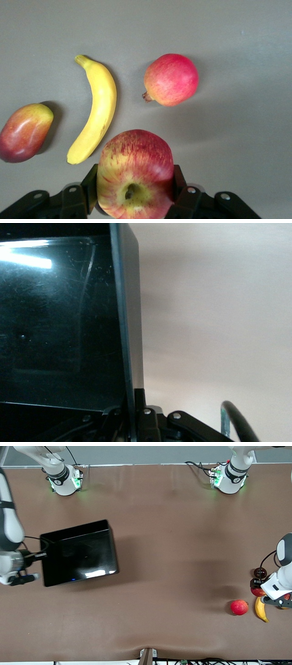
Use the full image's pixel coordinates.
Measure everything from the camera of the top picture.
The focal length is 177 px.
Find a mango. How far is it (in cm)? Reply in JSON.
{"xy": [23, 132], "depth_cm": 27.9}
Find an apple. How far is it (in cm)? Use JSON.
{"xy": [135, 175], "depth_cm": 12.8}
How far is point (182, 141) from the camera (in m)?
0.317
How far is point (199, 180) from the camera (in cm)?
32.8
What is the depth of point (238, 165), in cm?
31.7
